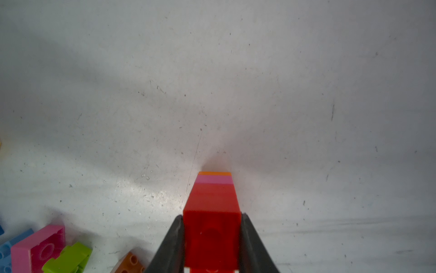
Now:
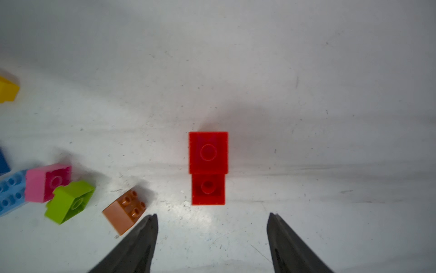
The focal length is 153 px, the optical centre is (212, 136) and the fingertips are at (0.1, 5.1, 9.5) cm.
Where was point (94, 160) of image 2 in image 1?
[87, 219]
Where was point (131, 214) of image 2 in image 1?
out of view
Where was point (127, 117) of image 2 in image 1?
[118, 169]
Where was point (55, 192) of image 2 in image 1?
[44, 268]
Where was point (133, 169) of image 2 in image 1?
[131, 228]
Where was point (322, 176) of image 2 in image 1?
[369, 233]
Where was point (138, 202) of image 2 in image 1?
[139, 268]
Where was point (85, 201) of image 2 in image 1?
[82, 266]
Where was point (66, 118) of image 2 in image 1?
[53, 174]
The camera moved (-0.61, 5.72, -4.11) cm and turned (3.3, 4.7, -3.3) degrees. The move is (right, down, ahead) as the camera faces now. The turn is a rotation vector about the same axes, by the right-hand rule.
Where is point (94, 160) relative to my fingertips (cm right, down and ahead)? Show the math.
Match in image 1: (87, 219)
Lens distortion: small
Corrected for the turn = (87, 219) rotated by (-3.3, -4.7, 3.3) degrees = (54, 229)
Disparity in y = 229 - 160 = 69 px
Pixels from centre = 229 - 136 = 93 px
Depth = (focal length · move down - pixels from centre · move ahead) / disparity = (153 · 5.72 - 93 · (-4.11)) / 69 = (875.16 - (-382.23)) / 69 = 1257.39 / 69 = 18.2 cm
Right of the camera ≈ -14.0 cm
Down from the camera ≈ 2.6 cm
From the fingertips = (right, down, depth) - fingertips = (-14.0, 2.6, 18.2) - (0.1, 5.1, 9.5) = (-14.1, -2.5, 8.7) cm
If I closed now, would that point be between the fingertips? no
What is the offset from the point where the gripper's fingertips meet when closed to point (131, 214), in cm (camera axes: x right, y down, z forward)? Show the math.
Match in image 1: out of view, so can't triangulate
Depth ≈ 16.4 cm
Right of the camera ≈ -8.7 cm
Down from the camera ≈ 7.8 cm
From the fingertips = (right, down, depth) - fingertips = (-8.7, 7.8, 16.4) - (0.1, 5.1, 9.5) = (-8.8, 2.7, 6.9) cm
If I closed now, would that point be between the fingertips? no
